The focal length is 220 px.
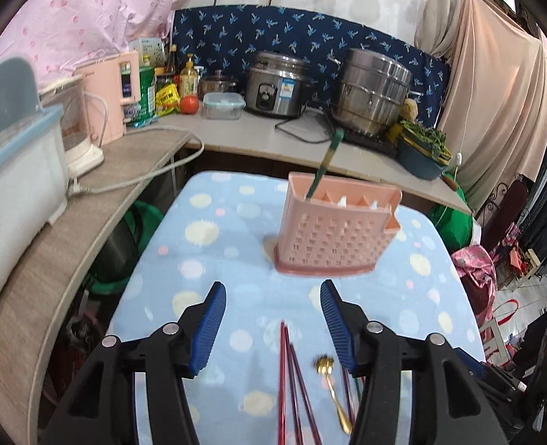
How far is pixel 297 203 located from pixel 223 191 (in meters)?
0.269

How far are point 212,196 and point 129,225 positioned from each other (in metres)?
0.299

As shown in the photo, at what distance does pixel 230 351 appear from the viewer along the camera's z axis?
24.4 cm

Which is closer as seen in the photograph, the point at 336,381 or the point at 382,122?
the point at 336,381

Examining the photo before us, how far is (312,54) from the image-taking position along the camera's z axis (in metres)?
0.816

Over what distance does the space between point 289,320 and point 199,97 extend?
0.983 m

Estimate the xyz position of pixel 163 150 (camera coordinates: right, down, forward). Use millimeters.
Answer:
(-254, -167, 450)

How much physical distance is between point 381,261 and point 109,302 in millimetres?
656

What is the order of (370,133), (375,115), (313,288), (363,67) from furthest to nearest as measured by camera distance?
(370,133), (375,115), (363,67), (313,288)

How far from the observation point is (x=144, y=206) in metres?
0.618

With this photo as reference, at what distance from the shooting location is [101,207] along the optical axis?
29.2 centimetres

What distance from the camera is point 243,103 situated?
27.61 inches

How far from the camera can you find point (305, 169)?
637 millimetres

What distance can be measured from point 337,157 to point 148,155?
1.708ft

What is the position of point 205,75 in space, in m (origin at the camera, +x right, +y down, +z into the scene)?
(-0.353, -0.770, 0.937)

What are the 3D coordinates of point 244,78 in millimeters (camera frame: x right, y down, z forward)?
(-141, -715, 929)

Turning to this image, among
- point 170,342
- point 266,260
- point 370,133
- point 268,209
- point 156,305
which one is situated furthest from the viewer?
point 370,133

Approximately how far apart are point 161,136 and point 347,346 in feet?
2.007

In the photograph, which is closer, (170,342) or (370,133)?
(170,342)

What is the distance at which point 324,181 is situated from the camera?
30.5cm

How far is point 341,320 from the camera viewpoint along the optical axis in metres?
0.080

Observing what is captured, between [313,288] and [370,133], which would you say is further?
[370,133]

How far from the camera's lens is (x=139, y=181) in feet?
1.161
